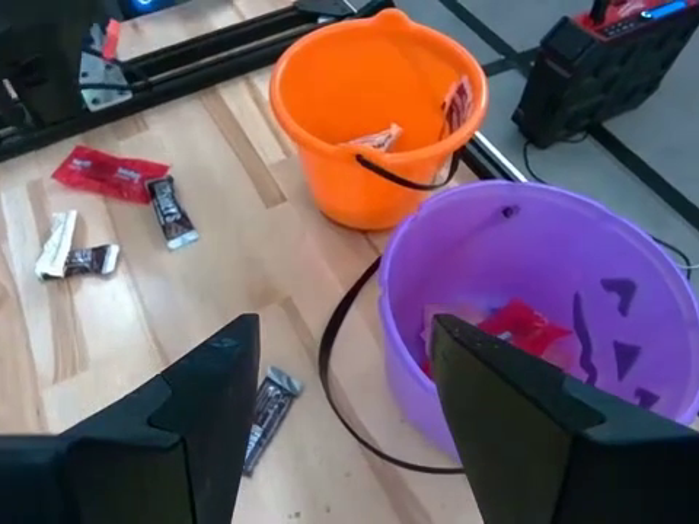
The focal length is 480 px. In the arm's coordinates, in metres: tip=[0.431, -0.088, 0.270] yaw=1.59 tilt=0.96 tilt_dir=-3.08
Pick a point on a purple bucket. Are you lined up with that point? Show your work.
Purple bucket: pixel (548, 315)
Where the gripper would land if it went straight down: (352, 503)
Offset right in the picture ≈ 0.160 m
Offset up in the picture ≈ 0.128 m
Picture right, in the arm's axes = (cos(yaw), sin(yaw)) = (cos(1.59), sin(1.59)) = (-0.019, 1.000)
Picture up, in the arm's axes = (-sin(yaw), cos(yaw)) = (-1.000, -0.019)
Move = offset right × picture right + offset up × picture up = 0.160 × (-0.019, 1.000) + 0.128 × (-1.000, -0.019) = (-0.131, 0.158) m
Goal = tip + move = (0.431, -0.088) + (-0.131, 0.158) = (0.300, 0.070) m
Distance to move = √((-0.131)² + 0.158²) = 0.205 m
Lined up (within 0.02 m)? 0.205 ≥ 0.02, so no
